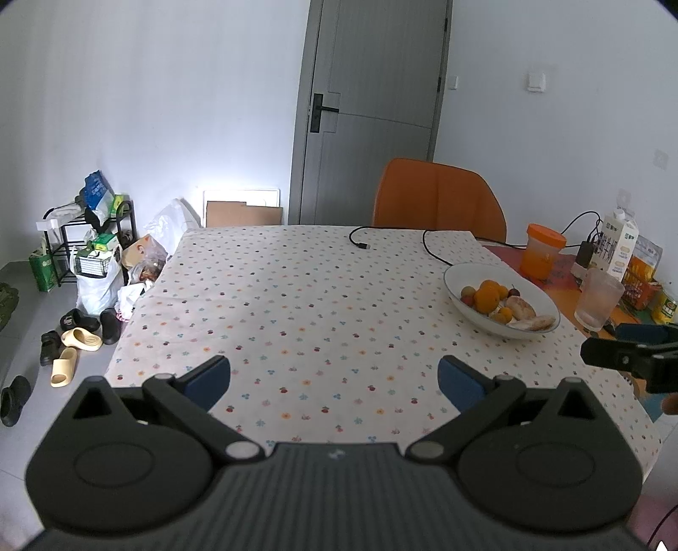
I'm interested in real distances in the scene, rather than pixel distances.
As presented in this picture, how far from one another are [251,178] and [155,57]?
3.288 feet

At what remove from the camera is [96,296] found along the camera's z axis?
132.9cm

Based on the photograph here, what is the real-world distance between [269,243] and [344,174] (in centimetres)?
136.5

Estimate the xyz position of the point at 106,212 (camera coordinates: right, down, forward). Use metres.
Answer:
(-1.317, -0.399, 1.416)

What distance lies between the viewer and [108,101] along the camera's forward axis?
4.162ft

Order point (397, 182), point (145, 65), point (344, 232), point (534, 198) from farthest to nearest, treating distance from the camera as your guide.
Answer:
point (145, 65) → point (534, 198) → point (397, 182) → point (344, 232)

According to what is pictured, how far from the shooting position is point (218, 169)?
5.470ft

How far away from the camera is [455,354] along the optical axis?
14.61 inches

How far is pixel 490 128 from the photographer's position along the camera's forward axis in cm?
130.4

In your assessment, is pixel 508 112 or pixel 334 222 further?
pixel 334 222

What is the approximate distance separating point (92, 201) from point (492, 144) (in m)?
2.144

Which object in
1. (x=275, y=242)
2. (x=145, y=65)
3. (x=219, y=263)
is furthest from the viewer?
(x=145, y=65)

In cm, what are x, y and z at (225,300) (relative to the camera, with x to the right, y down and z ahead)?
(-15.5, 2.5, 42.0)

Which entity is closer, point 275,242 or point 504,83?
point 275,242

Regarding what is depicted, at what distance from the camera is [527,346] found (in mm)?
398

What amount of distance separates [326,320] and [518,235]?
1181 mm

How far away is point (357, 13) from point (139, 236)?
1922mm

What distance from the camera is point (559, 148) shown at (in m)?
0.917

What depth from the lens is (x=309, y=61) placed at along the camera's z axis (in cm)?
144.3

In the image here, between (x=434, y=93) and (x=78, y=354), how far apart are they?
250.4 centimetres

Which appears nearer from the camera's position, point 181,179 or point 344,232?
point 344,232

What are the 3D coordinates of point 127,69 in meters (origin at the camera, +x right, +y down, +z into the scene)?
(-1.225, -1.242, 1.209)

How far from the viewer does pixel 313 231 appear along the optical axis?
677 millimetres
